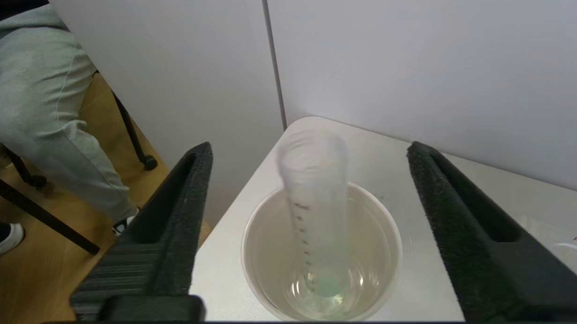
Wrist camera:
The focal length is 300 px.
Q1. Find the depth of the empty tube at <317, 205>. Measure in metres. Number only.
A1. 0.19

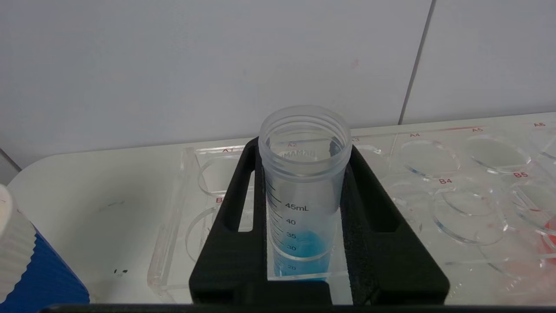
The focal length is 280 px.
Q2. Find the depth of the blue-and-white ribbed paper cup at <30, 274>. Measure in metres. Number only.
A2. 0.13

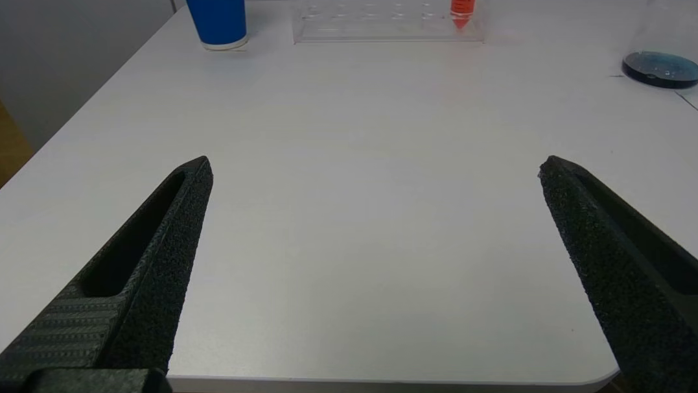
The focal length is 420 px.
Q3. Find the depth of the spot at pixel <129, 120>. Measure in metres. Number only.
A3. 0.40

